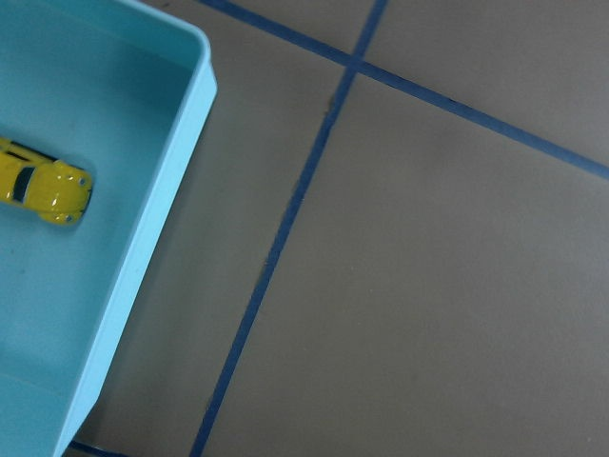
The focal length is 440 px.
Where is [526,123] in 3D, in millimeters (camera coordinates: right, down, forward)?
(193, -91, 384)

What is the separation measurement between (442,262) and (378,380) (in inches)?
4.82

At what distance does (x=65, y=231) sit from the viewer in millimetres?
372

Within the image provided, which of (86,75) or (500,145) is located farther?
(500,145)

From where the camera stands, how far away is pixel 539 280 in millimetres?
399

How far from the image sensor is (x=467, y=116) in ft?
1.250

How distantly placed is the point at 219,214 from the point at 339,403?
0.666 feet

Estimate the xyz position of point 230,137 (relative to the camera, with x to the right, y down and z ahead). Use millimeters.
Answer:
(-64, -76, 374)

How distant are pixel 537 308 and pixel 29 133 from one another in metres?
0.467

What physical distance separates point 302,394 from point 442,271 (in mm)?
169

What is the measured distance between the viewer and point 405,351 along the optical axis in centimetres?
40.1

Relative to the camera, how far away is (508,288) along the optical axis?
0.399m

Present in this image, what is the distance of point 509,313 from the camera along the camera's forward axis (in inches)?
15.81

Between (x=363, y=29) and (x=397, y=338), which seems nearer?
(x=363, y=29)

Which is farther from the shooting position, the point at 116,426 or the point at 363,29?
the point at 116,426

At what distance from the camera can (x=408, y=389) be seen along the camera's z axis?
405mm

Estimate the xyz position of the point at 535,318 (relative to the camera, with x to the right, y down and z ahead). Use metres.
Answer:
(0.211, 0.084, 0.403)

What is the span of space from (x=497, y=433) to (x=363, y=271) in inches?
7.97

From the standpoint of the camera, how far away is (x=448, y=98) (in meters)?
0.379

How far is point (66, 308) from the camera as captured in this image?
1.248ft

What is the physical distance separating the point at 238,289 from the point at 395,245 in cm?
14.4
